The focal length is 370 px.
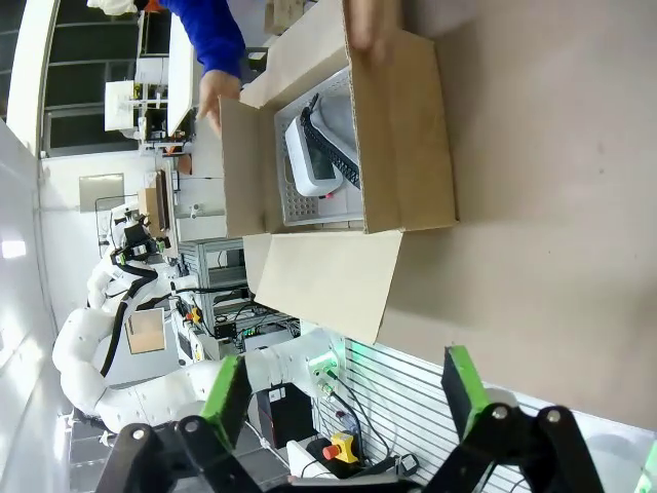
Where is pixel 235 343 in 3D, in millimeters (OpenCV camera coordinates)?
(-657, 614, 2507)

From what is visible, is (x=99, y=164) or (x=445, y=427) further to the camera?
(x=99, y=164)

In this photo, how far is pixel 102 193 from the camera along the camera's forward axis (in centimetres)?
493.9

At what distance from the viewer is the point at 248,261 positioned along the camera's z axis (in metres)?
1.07

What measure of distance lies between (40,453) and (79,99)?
16.843 ft

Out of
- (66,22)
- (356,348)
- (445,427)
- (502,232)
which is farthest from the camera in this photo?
(66,22)

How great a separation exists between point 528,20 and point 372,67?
0.632ft

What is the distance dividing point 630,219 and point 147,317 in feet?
10.52

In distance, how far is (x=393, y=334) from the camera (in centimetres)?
58.6

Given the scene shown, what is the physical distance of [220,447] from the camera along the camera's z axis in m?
0.09

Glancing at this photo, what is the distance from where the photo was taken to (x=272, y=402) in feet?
7.17

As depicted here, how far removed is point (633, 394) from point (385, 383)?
613mm

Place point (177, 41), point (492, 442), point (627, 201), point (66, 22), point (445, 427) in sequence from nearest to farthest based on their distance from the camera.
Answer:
point (492, 442)
point (627, 201)
point (445, 427)
point (177, 41)
point (66, 22)

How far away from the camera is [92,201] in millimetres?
4848

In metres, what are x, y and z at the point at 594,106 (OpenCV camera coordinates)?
(0.262, -0.148, 0.279)

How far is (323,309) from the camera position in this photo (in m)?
0.48

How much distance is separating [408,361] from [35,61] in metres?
6.15

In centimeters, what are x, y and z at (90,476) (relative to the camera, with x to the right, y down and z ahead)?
(-260.0, 239.8, 294.5)

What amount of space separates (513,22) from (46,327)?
17.463ft

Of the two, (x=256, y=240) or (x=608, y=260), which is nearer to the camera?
(x=608, y=260)

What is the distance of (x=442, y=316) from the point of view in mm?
494

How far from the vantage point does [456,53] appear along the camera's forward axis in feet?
1.33

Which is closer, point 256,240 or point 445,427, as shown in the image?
point 445,427
